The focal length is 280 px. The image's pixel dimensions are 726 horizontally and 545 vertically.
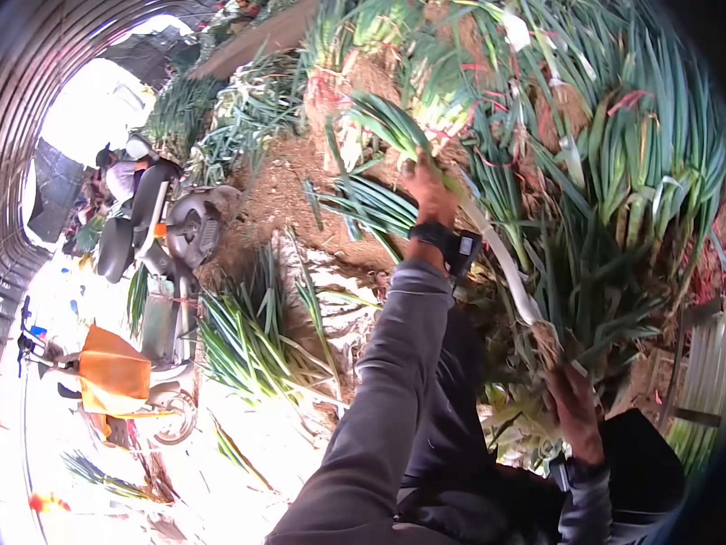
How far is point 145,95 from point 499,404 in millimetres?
10170

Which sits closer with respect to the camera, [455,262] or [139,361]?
[455,262]

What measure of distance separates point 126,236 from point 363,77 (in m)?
1.074

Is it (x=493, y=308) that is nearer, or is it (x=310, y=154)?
(x=493, y=308)

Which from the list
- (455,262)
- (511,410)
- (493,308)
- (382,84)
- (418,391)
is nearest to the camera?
(418,391)

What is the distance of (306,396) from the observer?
0.805 meters

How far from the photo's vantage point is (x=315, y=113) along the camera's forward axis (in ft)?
3.440

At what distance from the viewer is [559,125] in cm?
59.6

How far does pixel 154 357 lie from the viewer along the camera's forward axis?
0.898 m

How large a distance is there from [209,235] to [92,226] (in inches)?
161.40

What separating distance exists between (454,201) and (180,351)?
4.001ft

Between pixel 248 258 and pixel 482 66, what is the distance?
1.262 m

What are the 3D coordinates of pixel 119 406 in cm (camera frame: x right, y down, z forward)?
(-86.3, 48.1, 62.3)

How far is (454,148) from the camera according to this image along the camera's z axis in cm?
93.2

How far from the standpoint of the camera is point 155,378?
863 mm

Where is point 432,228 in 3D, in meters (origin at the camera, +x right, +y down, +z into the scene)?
(0.100, -0.063, 0.390)

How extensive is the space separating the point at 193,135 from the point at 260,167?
1292 millimetres

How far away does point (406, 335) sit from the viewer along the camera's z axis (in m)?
0.332

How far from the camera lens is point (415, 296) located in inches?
13.85

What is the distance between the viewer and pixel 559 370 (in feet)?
1.040

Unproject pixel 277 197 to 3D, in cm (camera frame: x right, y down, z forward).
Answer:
(-41.2, -36.8, 128.7)

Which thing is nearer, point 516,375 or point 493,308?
point 516,375

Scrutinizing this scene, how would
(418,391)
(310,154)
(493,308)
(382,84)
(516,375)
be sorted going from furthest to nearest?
(310,154) → (382,84) → (493,308) → (516,375) → (418,391)
